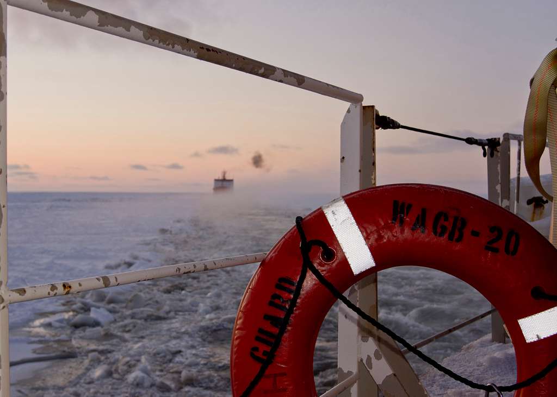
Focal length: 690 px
1. When you look at this photo, can you tell me which of the two, the horizontal railing pipe at (129, 277) or the black rope at (469, 140), is positioned farther away from the camera that took it?
The black rope.
2. Please work out how wide the black cable at (434, 133) is.
0.01 m.
3. Which is at a greater distance from the camera, the vertical railing stanchion at (346, 188) or the black cable at (434, 133)?
The black cable.
4. Please work out how wide the white painted post at (351, 328) is.
0.08 m.
